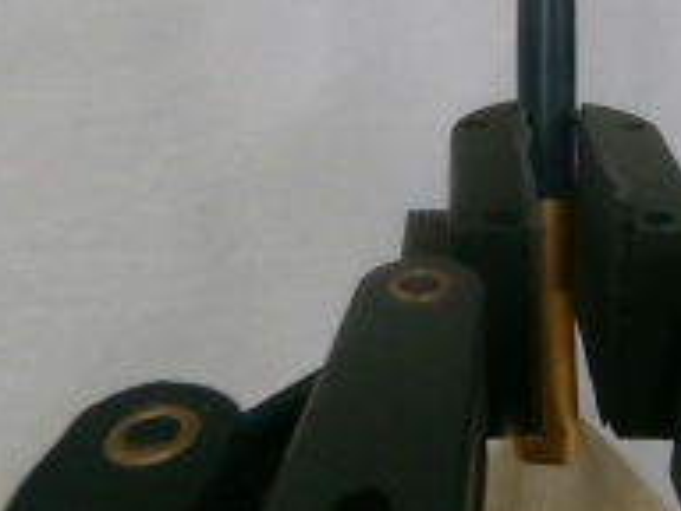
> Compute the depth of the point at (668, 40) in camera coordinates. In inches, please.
approximately 7 in
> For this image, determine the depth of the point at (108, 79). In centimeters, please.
approximately 19 cm
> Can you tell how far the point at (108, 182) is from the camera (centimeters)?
approximately 18 cm
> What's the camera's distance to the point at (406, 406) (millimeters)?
approximately 63 mm
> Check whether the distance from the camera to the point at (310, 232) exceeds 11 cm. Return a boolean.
true
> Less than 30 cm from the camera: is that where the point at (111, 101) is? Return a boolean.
true
